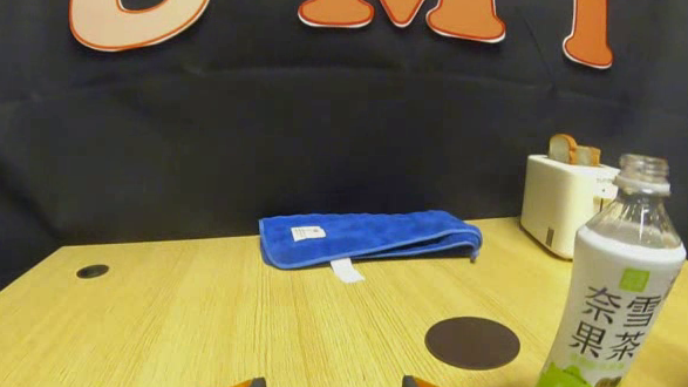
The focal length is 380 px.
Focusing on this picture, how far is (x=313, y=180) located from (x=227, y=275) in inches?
9.27

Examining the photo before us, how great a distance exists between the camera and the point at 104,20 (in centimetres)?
48.0

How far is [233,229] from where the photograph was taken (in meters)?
0.66

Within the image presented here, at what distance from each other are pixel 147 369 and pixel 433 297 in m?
0.34

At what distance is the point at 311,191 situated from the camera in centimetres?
65.2

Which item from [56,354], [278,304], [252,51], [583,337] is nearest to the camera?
[583,337]

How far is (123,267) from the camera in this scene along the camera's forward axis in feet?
1.72

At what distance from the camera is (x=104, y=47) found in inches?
19.46

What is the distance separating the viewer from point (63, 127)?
1.673 feet

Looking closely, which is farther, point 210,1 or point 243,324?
point 210,1

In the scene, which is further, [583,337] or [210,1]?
[210,1]

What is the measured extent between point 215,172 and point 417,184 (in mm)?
357

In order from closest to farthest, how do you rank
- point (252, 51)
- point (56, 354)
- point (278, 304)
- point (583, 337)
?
point (583, 337) < point (56, 354) < point (278, 304) < point (252, 51)

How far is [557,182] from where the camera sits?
1.747 ft

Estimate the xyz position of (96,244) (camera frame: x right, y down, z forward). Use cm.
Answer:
(-47.2, 9.9, 59.9)

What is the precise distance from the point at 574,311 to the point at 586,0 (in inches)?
29.31

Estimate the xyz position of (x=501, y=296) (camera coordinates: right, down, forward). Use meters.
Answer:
(0.200, 0.142, 0.427)

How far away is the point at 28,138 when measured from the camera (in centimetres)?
48.8

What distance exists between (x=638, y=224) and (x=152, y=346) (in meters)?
0.43

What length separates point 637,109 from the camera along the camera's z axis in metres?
0.61

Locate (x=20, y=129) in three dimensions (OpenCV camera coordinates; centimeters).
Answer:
(-57.0, -15.1, 47.5)

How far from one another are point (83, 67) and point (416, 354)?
684 mm

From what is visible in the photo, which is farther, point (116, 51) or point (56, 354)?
point (116, 51)
